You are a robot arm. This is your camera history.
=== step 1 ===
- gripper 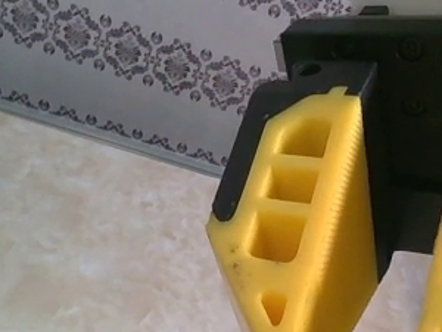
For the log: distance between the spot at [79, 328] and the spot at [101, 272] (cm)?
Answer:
6.6
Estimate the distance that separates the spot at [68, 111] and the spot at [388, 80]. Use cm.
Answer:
68.3
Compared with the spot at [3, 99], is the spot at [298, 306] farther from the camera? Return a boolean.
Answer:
False
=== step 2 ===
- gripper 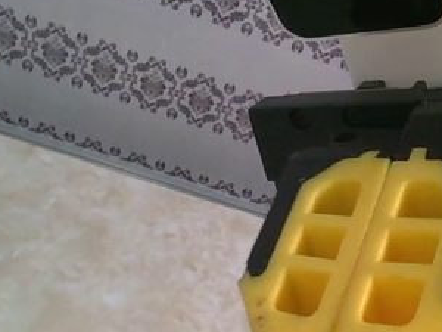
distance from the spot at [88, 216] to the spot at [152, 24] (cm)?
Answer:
23.3
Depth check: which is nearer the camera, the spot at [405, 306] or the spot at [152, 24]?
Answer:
spot at [405, 306]
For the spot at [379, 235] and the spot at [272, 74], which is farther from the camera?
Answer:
spot at [272, 74]
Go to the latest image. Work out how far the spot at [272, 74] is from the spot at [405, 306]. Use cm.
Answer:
60.7
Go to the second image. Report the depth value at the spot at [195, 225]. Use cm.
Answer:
64.5
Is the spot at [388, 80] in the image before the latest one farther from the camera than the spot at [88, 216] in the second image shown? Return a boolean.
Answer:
False
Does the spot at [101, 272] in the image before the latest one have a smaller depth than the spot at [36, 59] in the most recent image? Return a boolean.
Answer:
True
